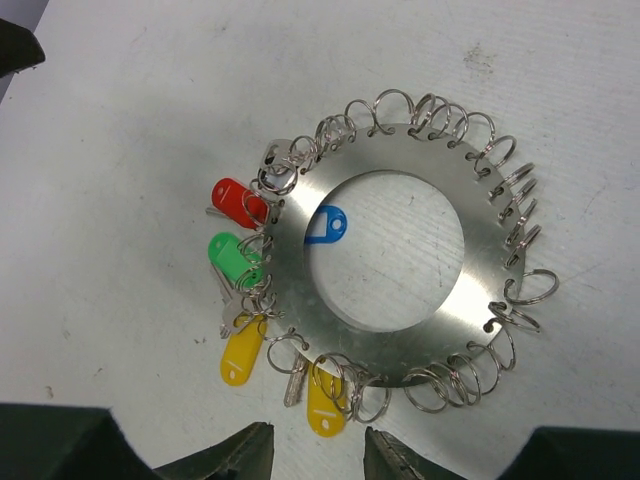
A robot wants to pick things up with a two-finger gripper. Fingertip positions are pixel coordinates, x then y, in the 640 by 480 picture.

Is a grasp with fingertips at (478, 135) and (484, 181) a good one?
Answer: Yes

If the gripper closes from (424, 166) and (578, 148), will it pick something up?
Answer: No

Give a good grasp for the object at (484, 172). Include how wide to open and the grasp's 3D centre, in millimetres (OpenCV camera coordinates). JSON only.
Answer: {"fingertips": [[486, 130], [497, 181]], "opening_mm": 26, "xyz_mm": [81, -39, 182]}

